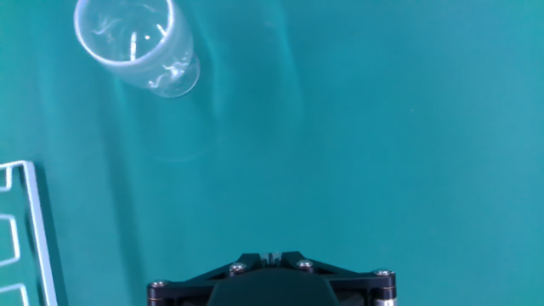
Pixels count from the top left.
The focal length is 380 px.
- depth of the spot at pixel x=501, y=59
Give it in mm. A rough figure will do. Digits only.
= 439
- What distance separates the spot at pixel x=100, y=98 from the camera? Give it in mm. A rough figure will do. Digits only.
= 444
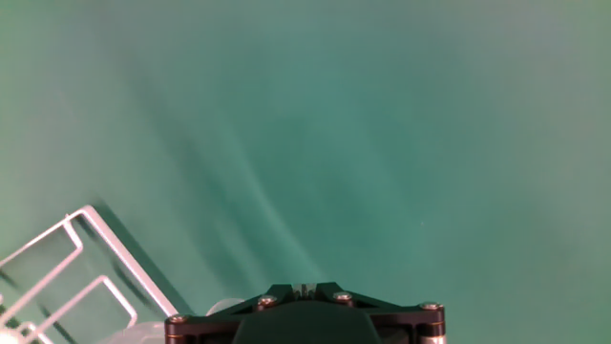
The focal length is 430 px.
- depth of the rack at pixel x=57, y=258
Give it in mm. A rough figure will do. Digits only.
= 379
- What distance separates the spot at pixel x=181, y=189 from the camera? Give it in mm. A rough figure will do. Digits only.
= 377
